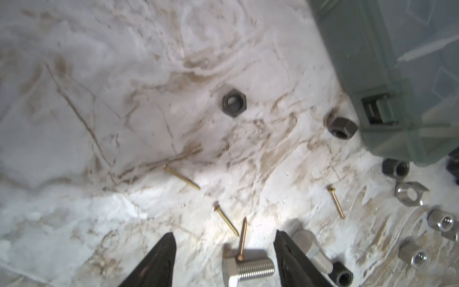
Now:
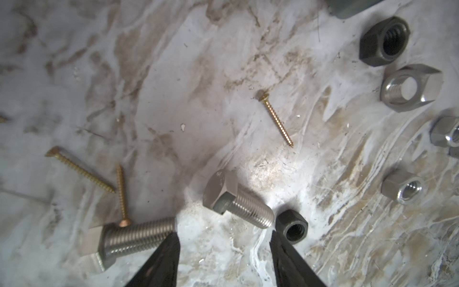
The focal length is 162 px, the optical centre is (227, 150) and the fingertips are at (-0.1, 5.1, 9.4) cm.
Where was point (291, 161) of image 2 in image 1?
[341, 227]
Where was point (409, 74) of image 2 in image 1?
[411, 186]
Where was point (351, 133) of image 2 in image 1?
[378, 213]
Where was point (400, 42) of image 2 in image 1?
[404, 170]
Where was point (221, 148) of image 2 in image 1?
[303, 215]
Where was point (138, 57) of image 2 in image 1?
[270, 163]
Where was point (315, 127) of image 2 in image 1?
[357, 208]
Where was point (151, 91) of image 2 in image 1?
[272, 179]
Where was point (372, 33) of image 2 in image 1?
[390, 164]
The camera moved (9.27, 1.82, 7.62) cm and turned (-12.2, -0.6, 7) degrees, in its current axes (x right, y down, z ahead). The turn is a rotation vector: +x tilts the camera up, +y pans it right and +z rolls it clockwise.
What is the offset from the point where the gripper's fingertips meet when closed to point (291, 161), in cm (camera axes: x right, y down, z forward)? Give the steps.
Match in image 1: (341, 227)
Lens distortion: small
Without the rotation = (341, 227) rotated by (12.2, 0.6, -7) degrees = (342, 175)
Parallax in x = 342 - 291 = 51 px
Pixels from centre = 342 - 227 = 115 px
Depth = (focal length · move right - pixels from centre · move ahead) / parallax = (162 · 9.27 - 115 · 7.62) / 51 = (1501.74 - 876.3) / 51 = 625.44 / 51 = 12.3 cm
Right of the camera = (x - centre x) · depth / focal length = (291 - 227) · 12.3 / 162 = 4.9 cm
Down from the camera = (y - centre y) · depth / focal length = (161 - 150) · 12.3 / 162 = 0.8 cm
Offset = (right, down, depth) - fingertips = (4.9, 0.8, 12.3) - (-0.1, 5.1, 9.4) = (5.0, -4.3, 2.9) cm
Would the fingertips close on that exact spot? no
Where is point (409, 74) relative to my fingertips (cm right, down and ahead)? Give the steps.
Match in image 1: (411, 186)
Lens distortion: small, but non-square pixels can throw off triangulation
Depth by eye ≈ 9.8 cm
Right of the camera ≈ 11.0 cm
Down from the camera ≈ -4.3 cm
Offset = (right, down, depth) - fingertips = (11.0, -4.3, 9.8) - (-0.1, 5.1, 9.4) = (11.1, -9.4, 0.4) cm
Would the fingertips close on that exact spot? no
